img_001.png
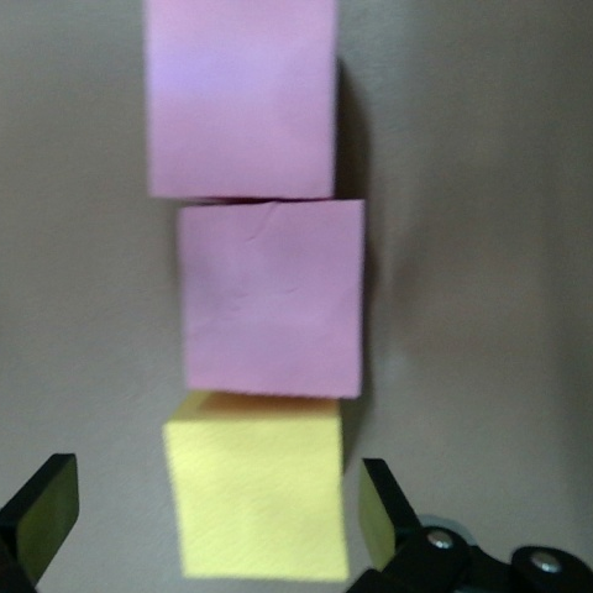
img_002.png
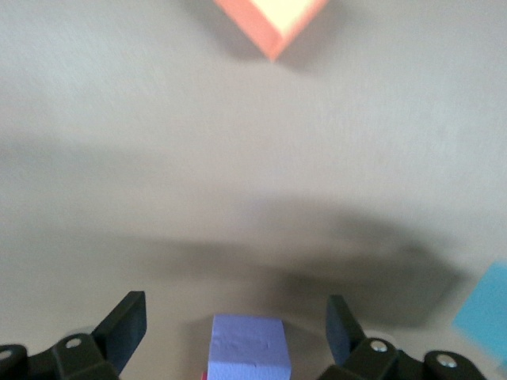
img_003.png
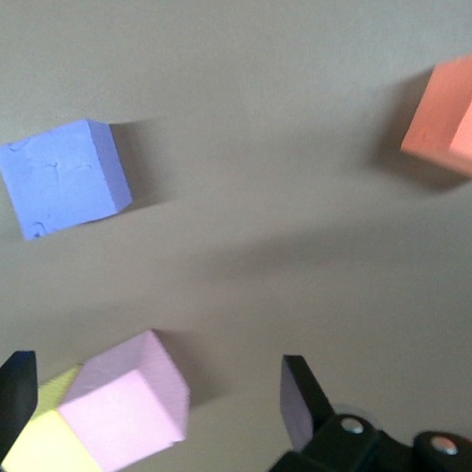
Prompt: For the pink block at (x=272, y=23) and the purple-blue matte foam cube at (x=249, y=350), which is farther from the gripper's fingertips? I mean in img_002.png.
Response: The pink block

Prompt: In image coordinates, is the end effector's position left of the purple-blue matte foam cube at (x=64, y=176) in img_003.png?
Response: Nope

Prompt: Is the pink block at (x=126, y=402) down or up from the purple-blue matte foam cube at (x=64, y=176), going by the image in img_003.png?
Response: Down

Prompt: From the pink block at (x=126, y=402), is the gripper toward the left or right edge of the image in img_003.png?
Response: Right

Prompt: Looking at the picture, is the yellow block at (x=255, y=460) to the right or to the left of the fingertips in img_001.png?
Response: Right

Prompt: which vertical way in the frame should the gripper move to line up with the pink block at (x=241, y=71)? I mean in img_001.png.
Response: Up

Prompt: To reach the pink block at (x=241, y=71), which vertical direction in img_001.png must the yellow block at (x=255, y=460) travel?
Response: Up

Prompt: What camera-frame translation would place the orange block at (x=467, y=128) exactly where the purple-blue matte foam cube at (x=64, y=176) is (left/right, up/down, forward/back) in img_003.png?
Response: 23.3 centimeters left / 2.6 centimeters down / 1.5 centimeters forward

